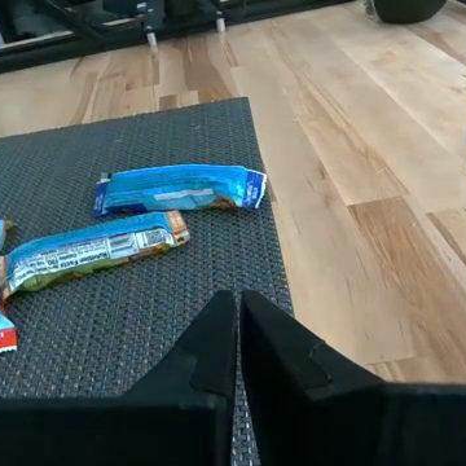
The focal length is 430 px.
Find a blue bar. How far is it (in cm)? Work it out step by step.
Position in the image: (179, 190)
Opposite edges: (95, 193), (266, 184)
Span in the image = sqrt((266 - 95)^2 + (193 - 184)^2) = 171 px
Actual span: about 12.9 cm
Distance from the camera = focal length * actual span / span in the image = 430 * 12.9 / 171 = 32.4 cm
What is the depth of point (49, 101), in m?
0.529
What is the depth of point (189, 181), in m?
0.297
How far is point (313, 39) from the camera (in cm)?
54.1
